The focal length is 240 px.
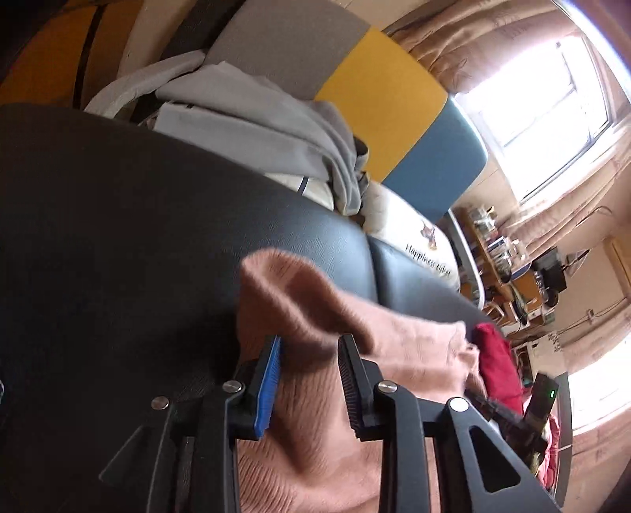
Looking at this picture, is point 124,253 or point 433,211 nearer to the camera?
point 124,253

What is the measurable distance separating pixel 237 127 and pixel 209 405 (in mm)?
483

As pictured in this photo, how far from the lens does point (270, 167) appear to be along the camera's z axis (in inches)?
17.96

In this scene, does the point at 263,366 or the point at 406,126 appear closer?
the point at 263,366

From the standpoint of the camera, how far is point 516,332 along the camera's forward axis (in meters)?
1.967

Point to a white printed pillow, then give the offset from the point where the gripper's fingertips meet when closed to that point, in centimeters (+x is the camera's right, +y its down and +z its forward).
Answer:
[414, 237], offset (31.9, -15.0, 56.5)

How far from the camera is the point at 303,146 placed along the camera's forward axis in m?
0.477

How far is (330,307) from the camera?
16.7 cm

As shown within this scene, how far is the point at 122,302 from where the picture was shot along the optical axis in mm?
138

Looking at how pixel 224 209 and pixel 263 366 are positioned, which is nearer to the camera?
pixel 263 366

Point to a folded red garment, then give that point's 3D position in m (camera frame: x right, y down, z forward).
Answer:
(495, 363), at (0.438, 0.210, 0.426)

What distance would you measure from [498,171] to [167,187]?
1605 millimetres

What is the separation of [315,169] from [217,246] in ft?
1.274

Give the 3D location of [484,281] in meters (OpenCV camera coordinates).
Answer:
(0.972, 0.039, 1.116)

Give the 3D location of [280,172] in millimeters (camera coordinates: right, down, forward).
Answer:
(-63, -215, 475)

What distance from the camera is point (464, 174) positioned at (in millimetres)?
806

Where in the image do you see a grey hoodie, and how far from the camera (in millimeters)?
(256, 118), 428 millimeters

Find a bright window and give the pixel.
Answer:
(544, 99)

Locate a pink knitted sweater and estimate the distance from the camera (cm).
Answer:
(394, 339), 22.5 cm

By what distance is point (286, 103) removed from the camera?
0.472m

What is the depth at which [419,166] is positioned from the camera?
0.771m
